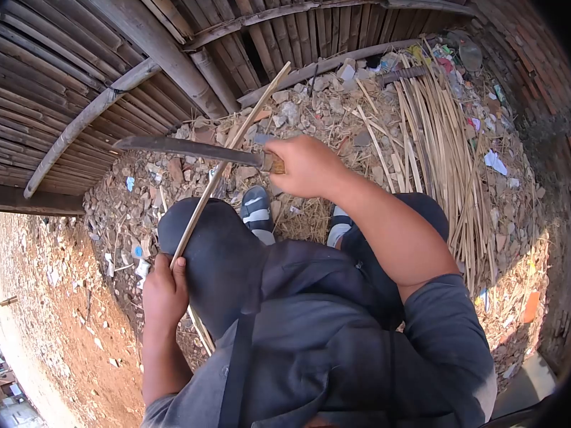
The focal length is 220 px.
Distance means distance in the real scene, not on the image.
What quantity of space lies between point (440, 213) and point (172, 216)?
19.71 inches

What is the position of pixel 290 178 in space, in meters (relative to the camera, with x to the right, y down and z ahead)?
(0.007, -0.050, 0.312)

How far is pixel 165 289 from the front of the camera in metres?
0.287

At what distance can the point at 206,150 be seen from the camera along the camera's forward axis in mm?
279

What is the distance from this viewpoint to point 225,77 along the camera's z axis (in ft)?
2.013

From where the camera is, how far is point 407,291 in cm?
30.4

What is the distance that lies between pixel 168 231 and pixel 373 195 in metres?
0.343

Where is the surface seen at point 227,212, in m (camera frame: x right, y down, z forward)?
(-0.109, -0.002, 0.408)

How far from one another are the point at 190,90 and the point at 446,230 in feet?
2.486

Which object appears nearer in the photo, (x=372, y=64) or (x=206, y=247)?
(x=206, y=247)

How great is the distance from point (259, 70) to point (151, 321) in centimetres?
79.0

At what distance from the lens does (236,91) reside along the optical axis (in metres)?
0.698

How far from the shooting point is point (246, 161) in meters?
0.298

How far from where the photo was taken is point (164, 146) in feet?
0.818

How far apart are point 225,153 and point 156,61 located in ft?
1.369

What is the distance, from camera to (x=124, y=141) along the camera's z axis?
0.743 ft

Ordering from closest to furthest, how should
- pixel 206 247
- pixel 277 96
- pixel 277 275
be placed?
pixel 277 275, pixel 206 247, pixel 277 96

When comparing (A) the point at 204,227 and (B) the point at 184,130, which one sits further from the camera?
(B) the point at 184,130

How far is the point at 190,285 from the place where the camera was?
380mm

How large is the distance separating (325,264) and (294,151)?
190 millimetres

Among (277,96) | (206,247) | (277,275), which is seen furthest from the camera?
(277,96)

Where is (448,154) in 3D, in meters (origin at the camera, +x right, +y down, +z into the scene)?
(0.630, -0.223, 0.650)

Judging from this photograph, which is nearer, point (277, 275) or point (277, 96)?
point (277, 275)
